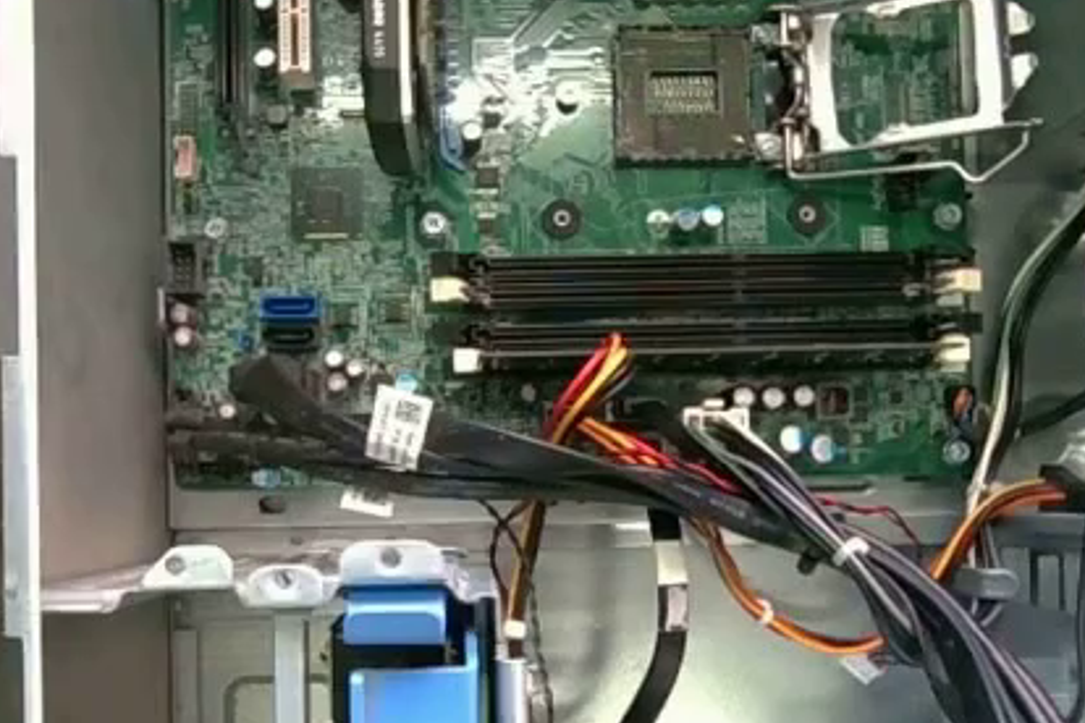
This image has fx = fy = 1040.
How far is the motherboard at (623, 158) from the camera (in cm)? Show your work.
Real size ≈ 22.4 cm
Edges: (166, 158), (915, 158)
Size in the image = 915 - 166 = 749 px
Distance from the camera = focal length · real size / size in the image = 1040 · 22.4 / 749 = 31.1 cm
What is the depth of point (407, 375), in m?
0.308
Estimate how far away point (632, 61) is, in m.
0.316
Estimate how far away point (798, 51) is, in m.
0.311
